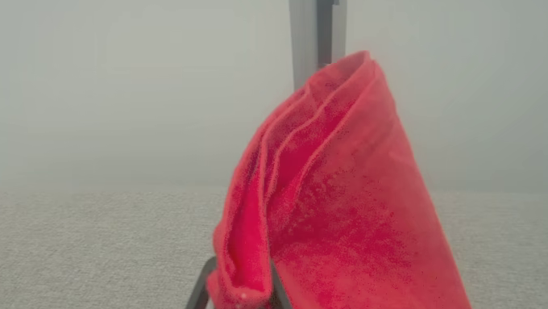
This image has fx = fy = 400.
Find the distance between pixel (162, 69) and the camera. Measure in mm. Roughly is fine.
629 mm

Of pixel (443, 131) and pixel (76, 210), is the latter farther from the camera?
No

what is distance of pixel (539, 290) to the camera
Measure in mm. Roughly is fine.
242 mm

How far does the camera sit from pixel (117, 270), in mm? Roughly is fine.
279 mm

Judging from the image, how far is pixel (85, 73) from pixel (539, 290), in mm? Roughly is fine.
654 mm

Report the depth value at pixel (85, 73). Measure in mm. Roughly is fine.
650 mm

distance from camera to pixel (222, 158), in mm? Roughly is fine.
688 mm

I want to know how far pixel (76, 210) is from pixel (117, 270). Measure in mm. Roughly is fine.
124 mm

